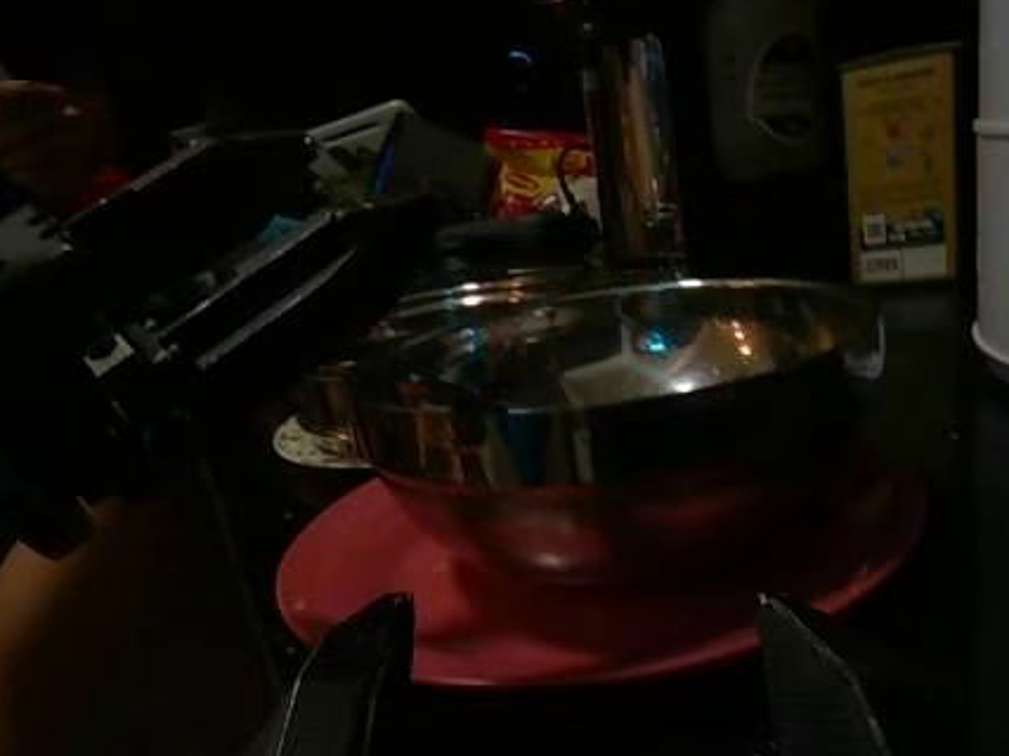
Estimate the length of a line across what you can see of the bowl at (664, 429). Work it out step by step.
Physical size ≈ 14.1 cm
Endpoints: (367, 457), (862, 412)
Size in pixels = √((862 − 367)² + (457 − 412)²) = 497 px
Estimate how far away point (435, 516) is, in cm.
27.5
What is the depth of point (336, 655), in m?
0.093
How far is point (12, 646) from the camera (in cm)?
77.1
